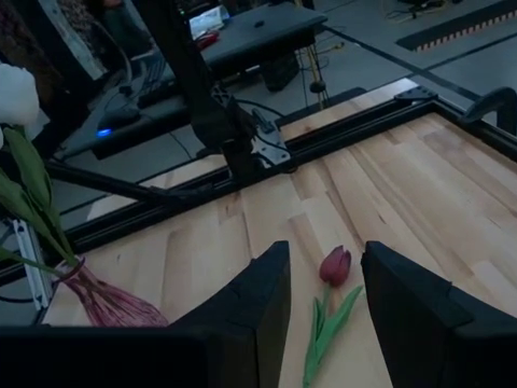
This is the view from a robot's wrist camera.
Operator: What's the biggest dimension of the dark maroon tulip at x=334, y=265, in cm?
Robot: around 4.6 centimeters
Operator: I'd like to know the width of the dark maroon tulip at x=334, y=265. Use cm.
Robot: around 3.3 centimeters
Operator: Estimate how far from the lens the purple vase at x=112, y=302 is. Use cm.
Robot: around 37.3 centimeters
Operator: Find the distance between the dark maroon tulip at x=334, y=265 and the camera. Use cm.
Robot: around 39.6 centimeters
